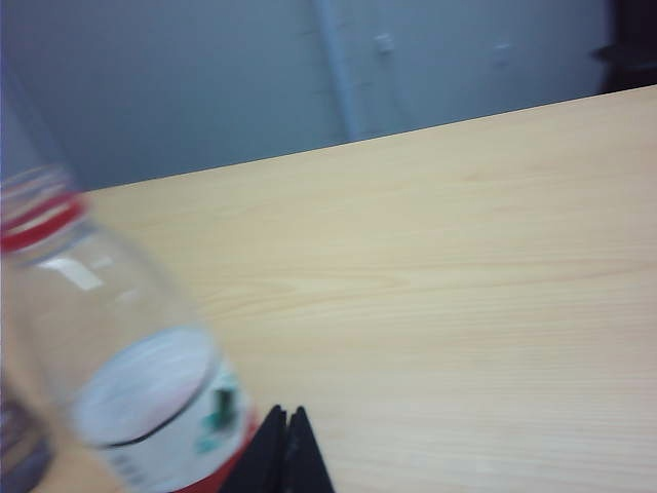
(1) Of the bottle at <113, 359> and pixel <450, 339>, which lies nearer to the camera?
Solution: the bottle at <113, 359>
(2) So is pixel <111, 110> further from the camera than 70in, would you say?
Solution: yes
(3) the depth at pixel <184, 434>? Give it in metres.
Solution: about 0.191m
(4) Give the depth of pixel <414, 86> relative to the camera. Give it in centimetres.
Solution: about 182.5cm
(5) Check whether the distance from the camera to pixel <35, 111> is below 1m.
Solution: no
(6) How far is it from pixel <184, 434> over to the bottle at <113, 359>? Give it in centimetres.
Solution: about 4.2cm
